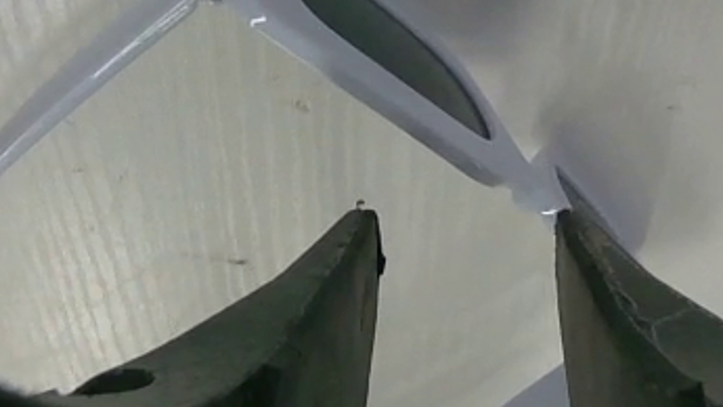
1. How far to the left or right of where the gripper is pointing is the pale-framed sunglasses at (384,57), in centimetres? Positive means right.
-1.4
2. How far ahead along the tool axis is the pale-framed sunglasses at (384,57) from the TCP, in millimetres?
20
